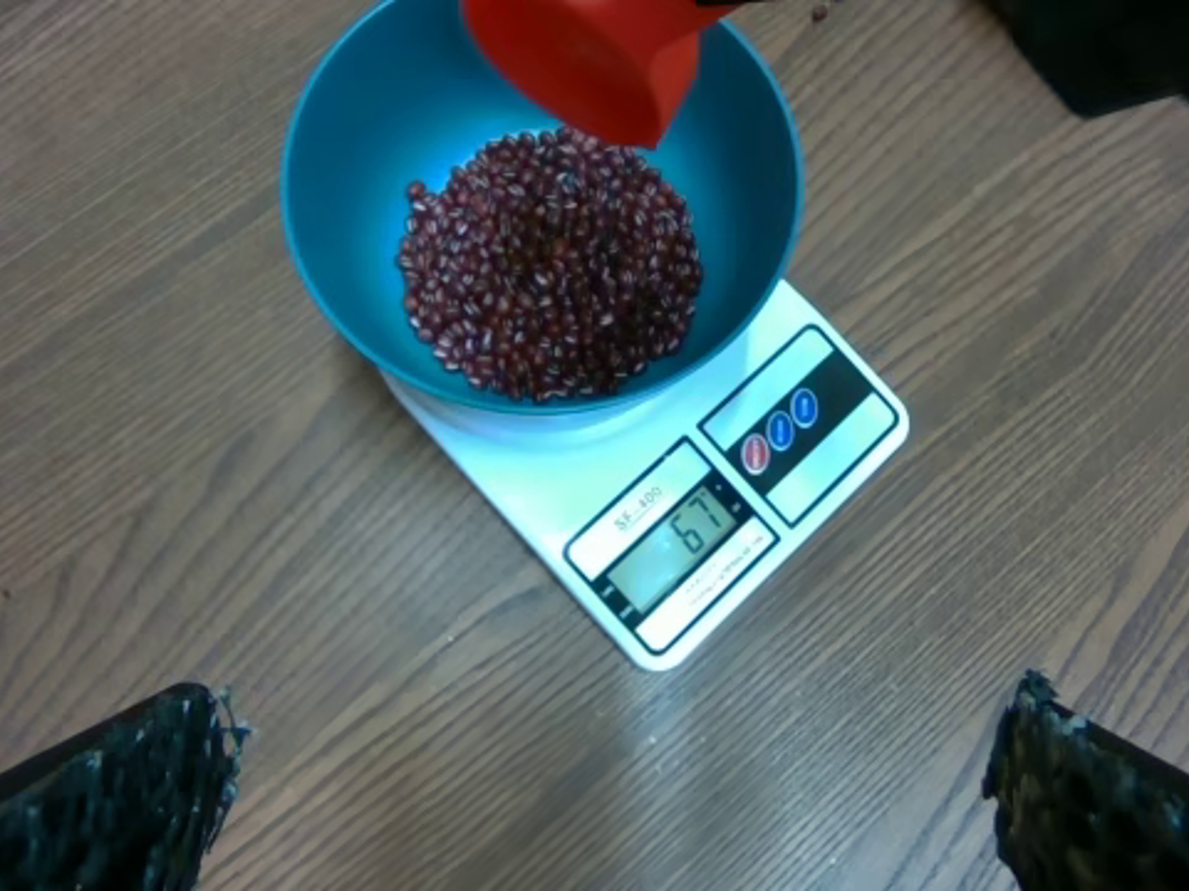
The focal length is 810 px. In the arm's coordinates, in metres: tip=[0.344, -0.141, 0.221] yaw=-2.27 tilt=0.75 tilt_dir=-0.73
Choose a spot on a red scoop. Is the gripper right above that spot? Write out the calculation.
Red scoop: pixel (598, 58)
Going straight down, the gripper lands at: (600, 702)
Offset right in the image ≈ -0.003 m
Offset up in the image ≈ 0.159 m
Image right, in the arm's axes = (cos(yaw), sin(yaw)) = (cos(-2.27), sin(-2.27)) = (-0.644, -0.765)
Image up, in the arm's axes = (-sin(yaw), cos(yaw)) = (0.765, -0.644)
Move = offset right × image right + offset up × image up = -0.003 × (-0.644, -0.765) + 0.159 × (0.765, -0.644) = (0.124, -0.100) m
Goal = tip + move = (0.344, -0.141) + (0.124, -0.100) = (0.468, -0.241) m
Distance to move = √(0.124² + (-0.100)²) = 0.159 m
Lined up (within 0.02 m)? 0.159 ≥ 0.02, so no
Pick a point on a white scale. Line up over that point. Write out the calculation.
White scale: pixel (662, 493)
Going straight down, the gripper lands at: (600, 702)
Offset right in the image ≈ 0.024 m
Offset up in the image ≈ 0.077 m
Image right, in the arm's axes = (cos(yaw), sin(yaw)) = (cos(-2.27), sin(-2.27)) = (-0.644, -0.765)
Image up, in the arm's axes = (-sin(yaw), cos(yaw)) = (0.765, -0.644)
Move = offset right × image right + offset up × image up = 0.024 × (-0.644, -0.765) + 0.077 × (0.765, -0.644) = (0.043, -0.068) m
Goal = tip + move = (0.344, -0.141) + (0.043, -0.068) = (0.387, -0.209) m
Distance to move = √(0.043² + (-0.068)²) = 0.080 m
Already lined up (within 0.02 m)? 0.080 ≥ 0.02, so no
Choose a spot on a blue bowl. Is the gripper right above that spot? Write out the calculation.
Blue bowl: pixel (405, 107)
Going straight down, the gripper lands at: (600, 702)
Offset right in the image ≈ -0.075 m
Offset up in the image ≈ 0.212 m
Image right, in the arm's axes = (cos(yaw), sin(yaw)) = (cos(-2.27), sin(-2.27)) = (-0.644, -0.765)
Image up, in the arm's axes = (-sin(yaw), cos(yaw)) = (0.765, -0.644)
Move = offset right × image right + offset up × image up = -0.075 × (-0.644, -0.765) + 0.212 × (0.765, -0.644) = (0.210, -0.079) m
Goal = tip + move = (0.344, -0.141) + (0.210, -0.079) = (0.554, -0.220) m
Distance to move = √(0.210² + (-0.079)²) = 0.224 m
Lined up (within 0.02 m)? 0.224 ≥ 0.02, so no
